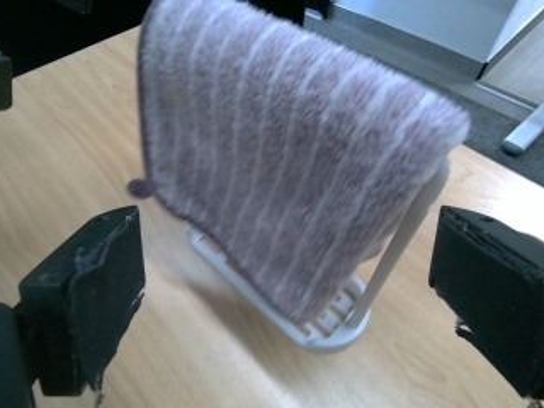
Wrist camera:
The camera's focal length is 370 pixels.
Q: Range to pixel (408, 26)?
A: 60.7 inches
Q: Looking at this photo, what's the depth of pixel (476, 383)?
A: 9.8 inches
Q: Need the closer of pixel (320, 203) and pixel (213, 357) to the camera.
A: pixel (320, 203)
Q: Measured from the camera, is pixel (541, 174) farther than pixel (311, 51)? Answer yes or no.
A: yes
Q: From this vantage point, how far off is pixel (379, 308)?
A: 11.0 inches
